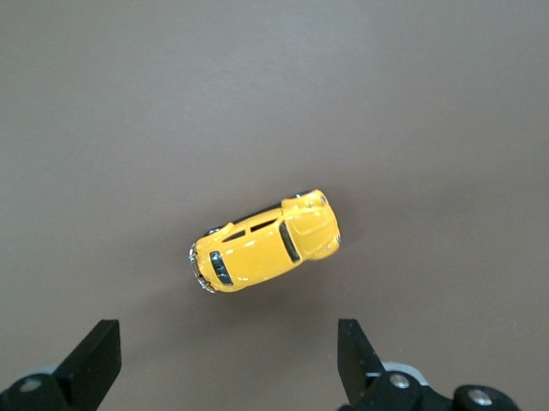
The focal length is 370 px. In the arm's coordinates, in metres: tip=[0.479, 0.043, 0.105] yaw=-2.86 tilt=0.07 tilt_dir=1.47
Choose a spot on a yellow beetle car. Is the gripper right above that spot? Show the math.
Yellow beetle car: pixel (260, 246)
Spot straight below the gripper: (240, 260)
Gap right in the picture: about 0.012 m
Gap up in the picture: about 0.009 m
Picture right, in the arm's axes = (cos(yaw), sin(yaw)) = (cos(-2.86), sin(-2.86)) = (-0.961, -0.278)
Picture up, in the arm's axes = (-sin(yaw), cos(yaw)) = (0.278, -0.961)
Move = gap right * picture right + gap up * picture up = 0.012 * (-0.961, -0.278) + 0.009 * (0.278, -0.961) = (-0.009, -0.012) m
Target = tip + move = (0.479, 0.043) + (-0.009, -0.012) = (0.470, 0.031) m
Length of the move = sqrt((-0.009)^2 + (-0.012)^2) = 0.015 m
Lined up (within 0.02 m)? 0.015 < 0.02, so yes
